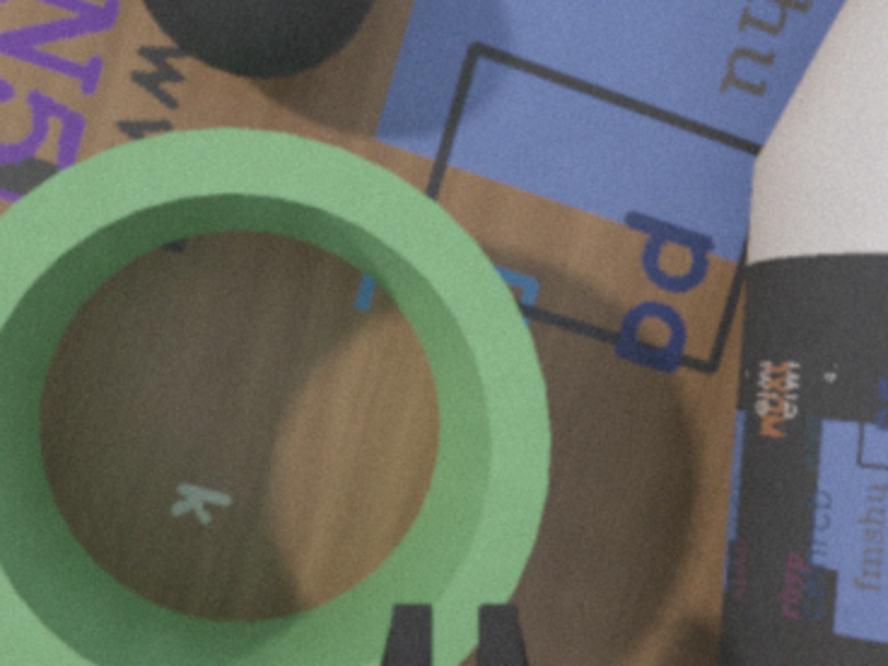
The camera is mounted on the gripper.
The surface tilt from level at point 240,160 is 0°.
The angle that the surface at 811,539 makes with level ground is 59°.
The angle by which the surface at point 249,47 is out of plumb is 24°.
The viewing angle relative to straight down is 10°.
